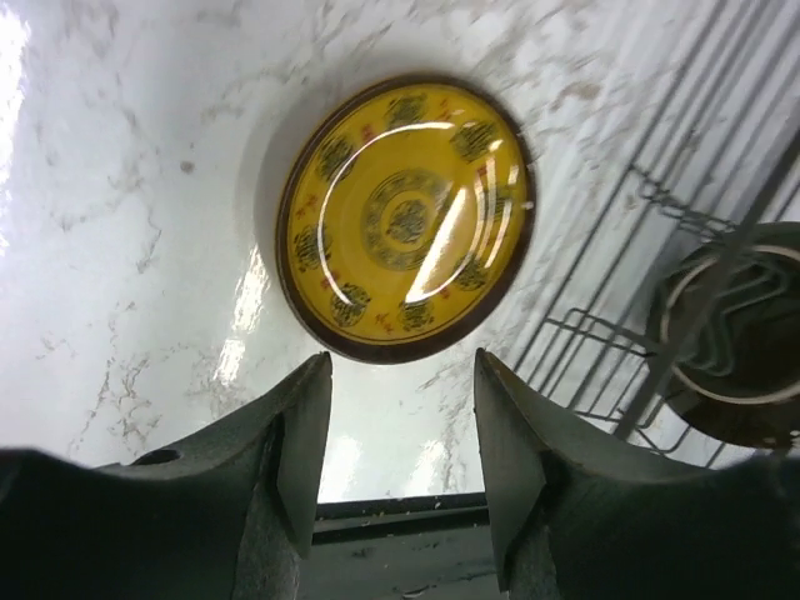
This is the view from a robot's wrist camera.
the black-yellow plate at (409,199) ahead of fingertips along the gripper's pointing direction: 121 mm
the black-yellow plate offset from gripper (L/R): right: 3 mm
